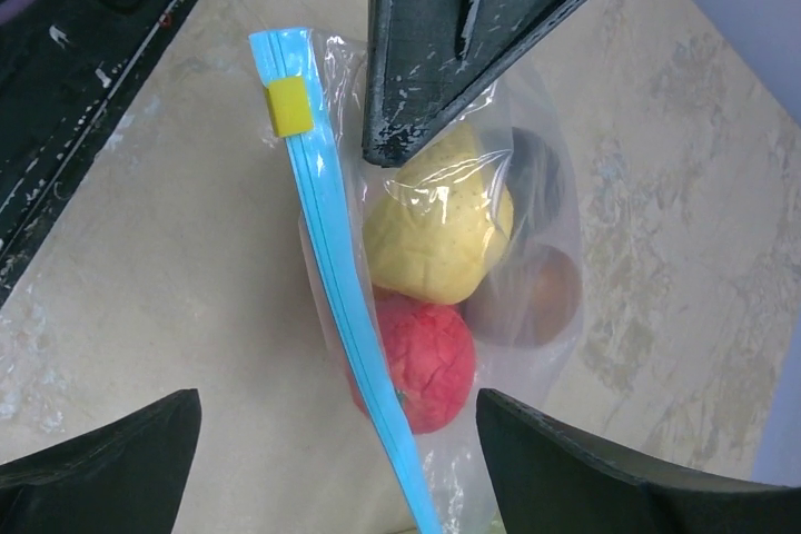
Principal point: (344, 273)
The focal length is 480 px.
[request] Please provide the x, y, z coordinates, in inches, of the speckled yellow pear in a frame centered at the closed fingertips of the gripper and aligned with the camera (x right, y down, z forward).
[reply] 1.5, -1.9, 1.9
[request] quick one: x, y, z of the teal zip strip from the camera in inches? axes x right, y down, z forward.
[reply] -0.6, -2.2, 4.7
